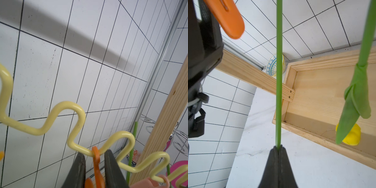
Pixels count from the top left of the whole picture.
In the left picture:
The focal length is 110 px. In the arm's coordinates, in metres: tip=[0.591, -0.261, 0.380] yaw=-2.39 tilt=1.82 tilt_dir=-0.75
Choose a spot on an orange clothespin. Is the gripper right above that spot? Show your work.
Orange clothespin: at (97, 164)
Spot straight below the gripper: (92, 154)
Gap right in the picture ≈ 0.003 m
Gap up in the picture ≈ -0.010 m
Picture right, in the arm's axes = (cos(yaw), sin(yaw)) = (cos(-2.39), sin(-2.39)) = (-0.731, -0.683)
Picture up, in the arm's axes = (-sin(yaw), cos(yaw)) = (0.683, -0.731)
Move = gap right × picture right + gap up × picture up = 0.003 × (-0.731, -0.683) + (-0.010) × (0.683, -0.731) = (-0.009, 0.005) m
New position = tip + move = (0.591, -0.261) + (-0.009, 0.005) = (0.582, -0.256) m
Length of the move = √((-0.009)² + 0.005²) = 0.010 m
Lined up (within 0.02 m)? 0.010 < 0.02, so yes
